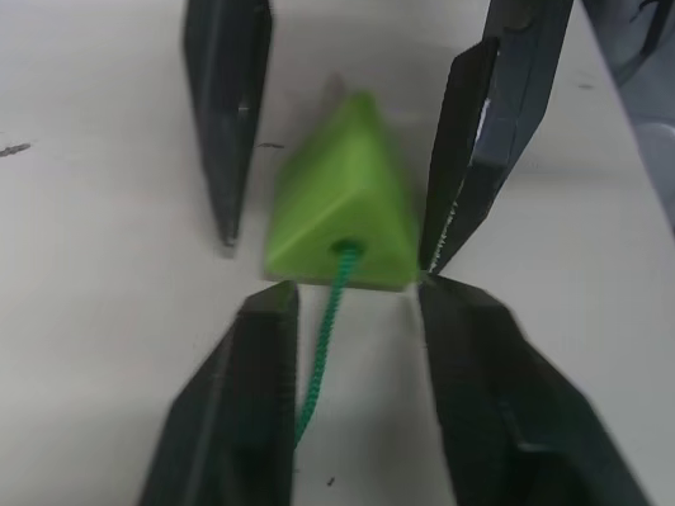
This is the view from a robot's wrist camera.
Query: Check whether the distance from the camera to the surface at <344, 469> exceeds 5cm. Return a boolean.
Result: true
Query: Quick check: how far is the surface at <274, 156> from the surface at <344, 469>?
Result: 7.4cm
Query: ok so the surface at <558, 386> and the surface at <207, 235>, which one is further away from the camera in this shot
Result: the surface at <207, 235>
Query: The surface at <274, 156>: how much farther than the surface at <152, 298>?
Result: 2.1cm
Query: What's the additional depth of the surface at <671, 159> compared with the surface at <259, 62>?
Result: 18.3cm
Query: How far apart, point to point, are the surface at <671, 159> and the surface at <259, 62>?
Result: 27.4cm
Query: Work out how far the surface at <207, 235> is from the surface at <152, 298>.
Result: 1.9cm
